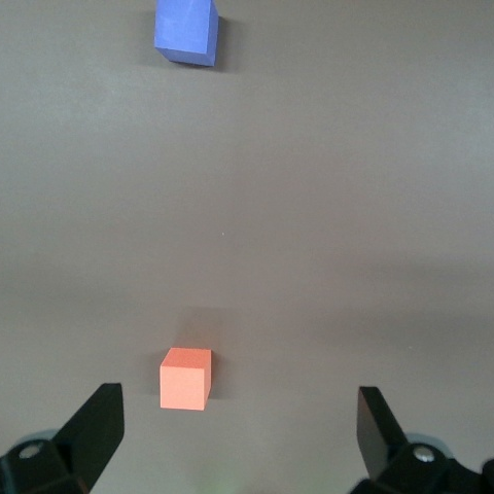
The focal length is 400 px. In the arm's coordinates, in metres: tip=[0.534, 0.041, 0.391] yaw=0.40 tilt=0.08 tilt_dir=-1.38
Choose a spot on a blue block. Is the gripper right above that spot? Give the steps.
Blue block: pixel (186, 23)
Spot straight below the gripper: (263, 237)
Gap right in the image ≈ -0.079 m
Gap up in the image ≈ 0.252 m
Image right, in the arm's axes = (cos(yaw), sin(yaw)) = (cos(0.40), sin(0.40)) = (0.921, 0.389)
Image up, in the arm's axes = (-sin(yaw), cos(yaw)) = (-0.389, 0.921)
Move = gap right * image right + gap up * image up = -0.079 * (0.921, 0.389) + 0.252 * (-0.389, 0.921) = (-0.171, 0.201) m
New position = tip + move = (0.534, 0.041) + (-0.171, 0.201) = (0.363, 0.242) m
Length of the move = sqrt((-0.171)^2 + 0.201^2) = 0.264 m
Lined up (within 0.02 m)? 0.264 >= 0.02, so no
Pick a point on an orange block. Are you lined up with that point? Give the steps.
Orange block: pixel (186, 365)
Spot straight below the gripper: (263, 237)
Gap right in the image ≈ -0.106 m
Gap up in the image ≈ -0.167 m
Image right, in the arm's axes = (cos(yaw), sin(yaw)) = (cos(0.40), sin(0.40)) = (0.921, 0.389)
Image up, in the arm's axes = (-sin(yaw), cos(yaw)) = (-0.389, 0.921)
Move = gap right * image right + gap up * image up = -0.106 * (0.921, 0.389) + (-0.167) * (-0.389, 0.921) = (-0.033, -0.195) m
New position = tip + move = (0.534, 0.041) + (-0.033, -0.195) = (0.501, -0.154) m
Length of the move = sqrt((-0.033)^2 + (-0.195)^2) = 0.198 m
Lined up (within 0.02 m)? 0.198 >= 0.02, so no
